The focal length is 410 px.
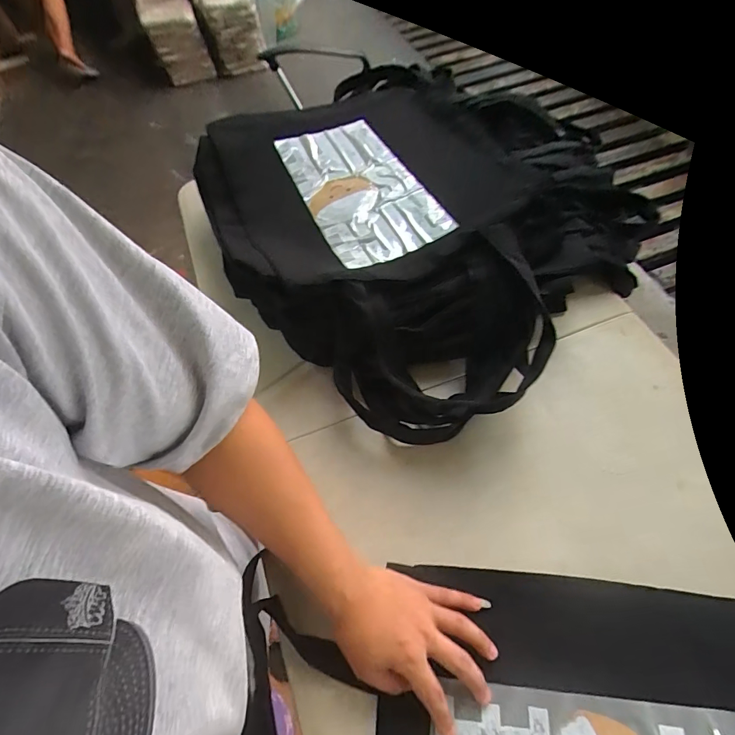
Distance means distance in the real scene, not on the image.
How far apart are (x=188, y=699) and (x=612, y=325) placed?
2.097 feet

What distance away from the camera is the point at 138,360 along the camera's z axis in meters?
0.231

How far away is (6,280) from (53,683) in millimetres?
169

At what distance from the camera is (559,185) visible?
1.944ft

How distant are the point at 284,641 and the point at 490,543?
239mm

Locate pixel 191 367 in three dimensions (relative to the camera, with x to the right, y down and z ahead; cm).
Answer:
(-12.0, 0.0, 27.9)

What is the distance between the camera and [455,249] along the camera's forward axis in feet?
1.869

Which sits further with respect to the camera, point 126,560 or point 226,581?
point 226,581

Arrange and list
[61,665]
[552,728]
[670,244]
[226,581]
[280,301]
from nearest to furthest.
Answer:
[61,665] < [226,581] < [552,728] < [280,301] < [670,244]

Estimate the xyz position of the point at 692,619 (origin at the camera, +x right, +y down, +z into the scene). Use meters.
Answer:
(0.323, 0.250, 0.408)

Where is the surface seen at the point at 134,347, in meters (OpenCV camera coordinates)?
(-0.130, -0.011, 0.229)

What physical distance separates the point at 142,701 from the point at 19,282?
8.42 inches

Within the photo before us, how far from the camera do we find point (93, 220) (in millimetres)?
217

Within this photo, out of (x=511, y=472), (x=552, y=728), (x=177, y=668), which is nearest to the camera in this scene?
(x=177, y=668)

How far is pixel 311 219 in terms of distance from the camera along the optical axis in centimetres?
65.3

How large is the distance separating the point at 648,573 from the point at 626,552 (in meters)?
0.026

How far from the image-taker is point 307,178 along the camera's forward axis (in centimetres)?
70.7

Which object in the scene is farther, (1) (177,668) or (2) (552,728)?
(2) (552,728)

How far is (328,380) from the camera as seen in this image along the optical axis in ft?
1.923

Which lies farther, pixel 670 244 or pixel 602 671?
pixel 670 244

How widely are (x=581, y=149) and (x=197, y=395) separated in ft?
2.271

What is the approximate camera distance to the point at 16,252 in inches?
6.41

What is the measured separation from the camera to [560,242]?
1.884ft
